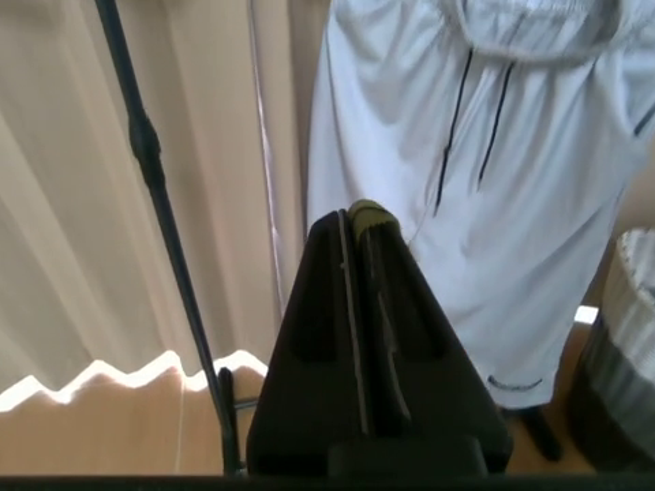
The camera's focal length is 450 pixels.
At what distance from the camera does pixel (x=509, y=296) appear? about 73 cm
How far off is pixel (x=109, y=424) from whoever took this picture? about 109 cm
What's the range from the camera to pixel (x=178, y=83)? about 68 cm
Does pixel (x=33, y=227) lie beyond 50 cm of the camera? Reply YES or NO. YES
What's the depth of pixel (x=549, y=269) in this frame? about 66 cm
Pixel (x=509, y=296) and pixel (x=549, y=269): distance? about 9 cm
